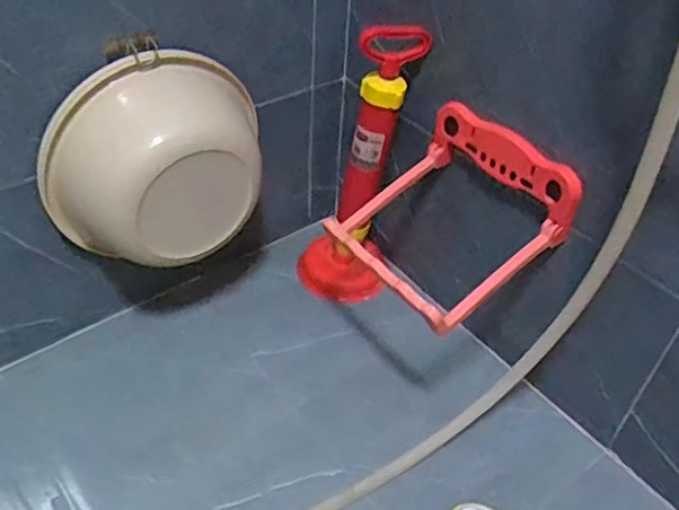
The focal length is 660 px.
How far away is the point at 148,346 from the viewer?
0.965 metres

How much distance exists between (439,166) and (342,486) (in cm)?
44.5

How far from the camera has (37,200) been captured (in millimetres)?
821

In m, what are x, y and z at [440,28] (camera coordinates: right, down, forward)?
(0.130, -0.292, 0.853)

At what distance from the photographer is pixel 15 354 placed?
0.931 m

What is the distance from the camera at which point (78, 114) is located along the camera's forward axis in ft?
2.565

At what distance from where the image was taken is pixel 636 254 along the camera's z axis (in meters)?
0.732

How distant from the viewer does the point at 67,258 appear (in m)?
0.895

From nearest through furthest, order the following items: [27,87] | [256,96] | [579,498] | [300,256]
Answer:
1. [27,87]
2. [579,498]
3. [256,96]
4. [300,256]

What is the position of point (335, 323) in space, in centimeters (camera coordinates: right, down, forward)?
(-0.6, 10.3, 100.0)

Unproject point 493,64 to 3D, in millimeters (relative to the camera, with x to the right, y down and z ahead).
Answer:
(187, -230, 801)

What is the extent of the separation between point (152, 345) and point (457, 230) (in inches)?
18.84

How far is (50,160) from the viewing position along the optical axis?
0.794m

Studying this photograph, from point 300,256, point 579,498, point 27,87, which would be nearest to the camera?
point 27,87

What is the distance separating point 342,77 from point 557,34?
0.426 m

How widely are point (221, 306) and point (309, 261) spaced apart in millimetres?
162

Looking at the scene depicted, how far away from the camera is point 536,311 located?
90.8cm

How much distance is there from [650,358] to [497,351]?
9.70 inches

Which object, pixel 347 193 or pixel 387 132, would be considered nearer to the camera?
pixel 387 132

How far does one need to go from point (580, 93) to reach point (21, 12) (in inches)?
23.66

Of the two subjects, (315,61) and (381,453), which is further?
(315,61)

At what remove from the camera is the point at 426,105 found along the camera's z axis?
3.058ft

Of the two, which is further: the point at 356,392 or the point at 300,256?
the point at 300,256
